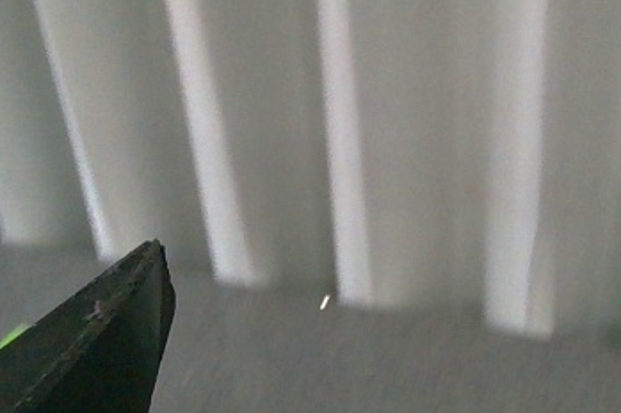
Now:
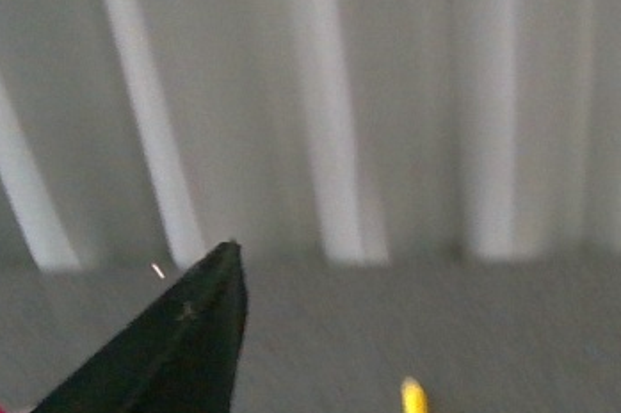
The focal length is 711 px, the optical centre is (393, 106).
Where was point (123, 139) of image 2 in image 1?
[309, 169]
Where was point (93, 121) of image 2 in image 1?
[285, 150]
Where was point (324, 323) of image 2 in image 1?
[480, 388]
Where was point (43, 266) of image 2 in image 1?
[220, 275]
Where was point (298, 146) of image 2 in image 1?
[475, 204]
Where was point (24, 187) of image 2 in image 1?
[216, 202]
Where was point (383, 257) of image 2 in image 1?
[545, 328]
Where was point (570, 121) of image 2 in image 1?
out of view
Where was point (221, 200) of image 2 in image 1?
[393, 244]
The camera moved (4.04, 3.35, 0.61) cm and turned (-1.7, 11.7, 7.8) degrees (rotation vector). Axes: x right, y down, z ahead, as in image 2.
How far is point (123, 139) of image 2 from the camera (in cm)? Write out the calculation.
Same point in image 1: (309, 169)
Lens distortion: small
Without the rotation = (309, 169) rotated by (1.7, -11.7, -7.8) degrees = (165, 172)
Parallax in x = 165 - 123 = 42 px
Pixels from centre = 165 - 393 = -228 px
Depth = (focal length · move right - pixels from centre · move ahead) / parallax = (711 · 4.04 - (-228) · 0.61) / 42 = (2872.44 - (-139.08)) / 42 = 3011.52 / 42 = 71.7 cm
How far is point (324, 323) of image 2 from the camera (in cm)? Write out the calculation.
Same point in image 1: (480, 388)
Lens distortion: small
Without the rotation = (480, 388) rotated by (1.7, -11.7, -7.8) degrees = (370, 357)
Parallax in x = 370 - 324 = 46 px
Pixels from centre = 370 - 393 = -23 px
Depth = (focal length · move right - pixels from centre · move ahead) / parallax = (711 · 4.04 - (-23) · 0.61) / 46 = (2872.44 - (-14.03)) / 46 = 2886.47 / 46 = 62.7 cm
